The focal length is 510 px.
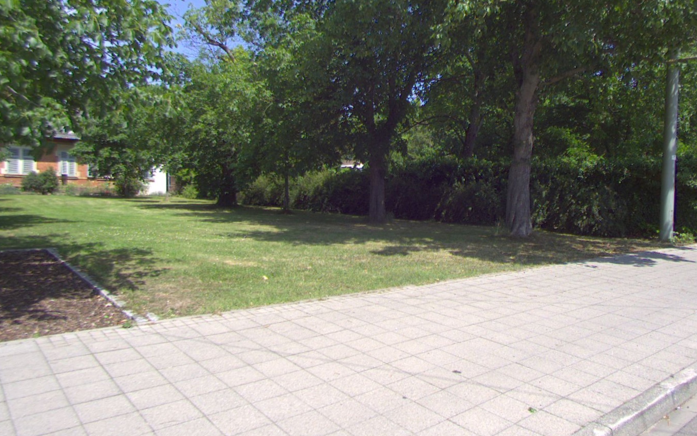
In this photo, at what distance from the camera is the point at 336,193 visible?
25.2m

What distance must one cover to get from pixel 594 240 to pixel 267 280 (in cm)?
1010

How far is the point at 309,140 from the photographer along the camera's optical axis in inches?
731

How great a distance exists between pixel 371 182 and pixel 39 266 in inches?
446

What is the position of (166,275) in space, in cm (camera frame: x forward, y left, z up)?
(700, 243, -74)

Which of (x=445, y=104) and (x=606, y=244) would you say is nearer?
(x=606, y=244)

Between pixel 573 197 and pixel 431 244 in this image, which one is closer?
pixel 431 244

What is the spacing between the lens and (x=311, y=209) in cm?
2528

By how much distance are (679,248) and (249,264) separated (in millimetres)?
10097

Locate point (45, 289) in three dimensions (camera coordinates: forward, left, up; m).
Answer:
(6.58, 3.76, -0.85)

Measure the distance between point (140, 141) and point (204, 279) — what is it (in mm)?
28556

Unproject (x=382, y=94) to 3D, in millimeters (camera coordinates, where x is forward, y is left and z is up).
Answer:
(16915, -1155, 3974)

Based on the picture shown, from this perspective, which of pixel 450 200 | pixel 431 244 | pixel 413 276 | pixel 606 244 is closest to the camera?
pixel 413 276

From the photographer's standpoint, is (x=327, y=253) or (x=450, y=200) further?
(x=450, y=200)

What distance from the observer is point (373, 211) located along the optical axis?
17.8m

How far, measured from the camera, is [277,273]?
748cm

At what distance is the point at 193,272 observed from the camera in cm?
725

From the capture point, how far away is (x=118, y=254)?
8592 millimetres

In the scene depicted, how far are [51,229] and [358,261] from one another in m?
8.17

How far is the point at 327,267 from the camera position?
26.4ft

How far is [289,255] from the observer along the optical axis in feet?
30.2

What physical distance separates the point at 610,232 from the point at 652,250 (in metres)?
3.95

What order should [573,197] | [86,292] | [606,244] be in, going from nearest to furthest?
[86,292] < [606,244] < [573,197]
